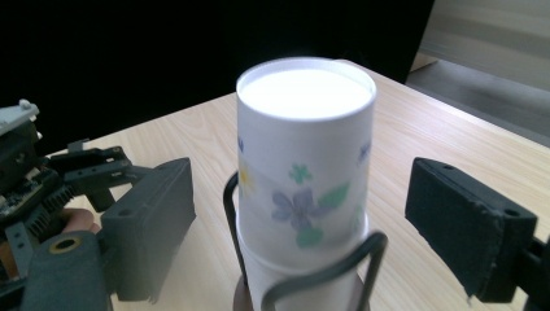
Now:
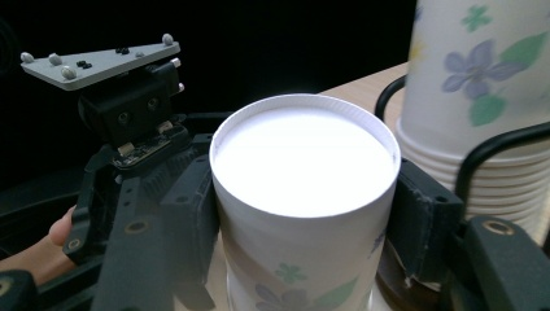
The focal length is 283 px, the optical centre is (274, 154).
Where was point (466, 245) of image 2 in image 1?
on the gripper
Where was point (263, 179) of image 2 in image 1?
out of view
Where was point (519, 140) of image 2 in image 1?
[325, 280]
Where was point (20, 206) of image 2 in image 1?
out of view
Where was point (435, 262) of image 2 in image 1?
on the gripper
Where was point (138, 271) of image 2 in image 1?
on the gripper
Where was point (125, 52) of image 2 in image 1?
moved
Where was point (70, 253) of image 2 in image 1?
out of view
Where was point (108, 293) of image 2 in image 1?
on the gripper
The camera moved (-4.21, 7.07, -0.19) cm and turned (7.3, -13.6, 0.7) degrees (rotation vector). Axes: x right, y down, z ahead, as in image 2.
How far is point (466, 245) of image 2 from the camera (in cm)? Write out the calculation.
In image 1: it moves with the camera, so can't triangulate
Estimated depth ≈ 6.7 cm
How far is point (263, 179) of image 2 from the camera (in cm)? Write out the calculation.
In image 1: out of view, so can't triangulate
Estimated depth ≈ 7.7 cm
